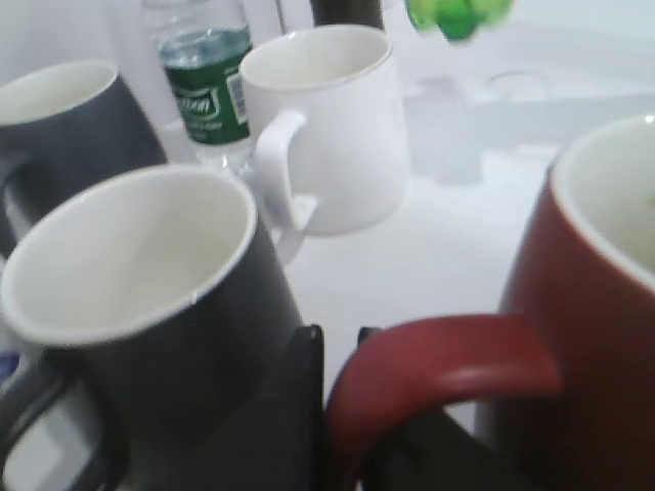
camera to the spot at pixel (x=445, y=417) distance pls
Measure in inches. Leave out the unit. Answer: 3.1
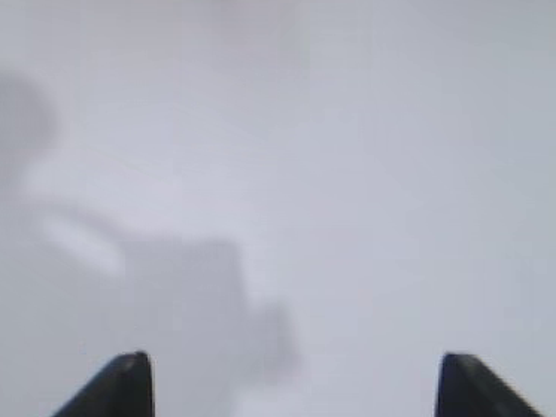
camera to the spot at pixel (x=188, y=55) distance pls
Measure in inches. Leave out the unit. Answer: 8.7
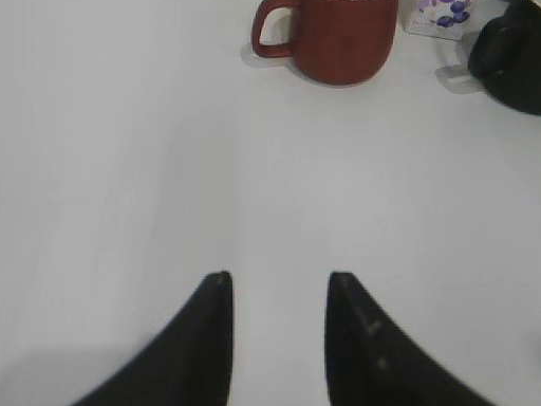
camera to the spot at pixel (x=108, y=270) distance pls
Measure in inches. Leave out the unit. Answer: 12.7
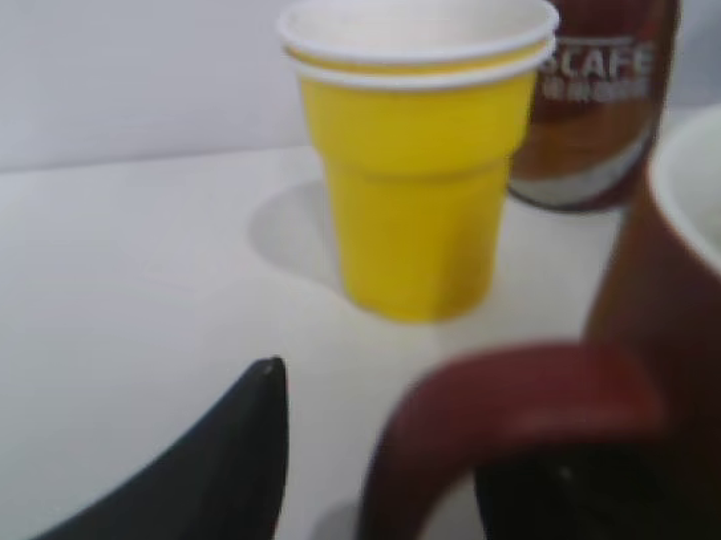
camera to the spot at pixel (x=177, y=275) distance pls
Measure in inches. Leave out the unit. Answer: 8.5
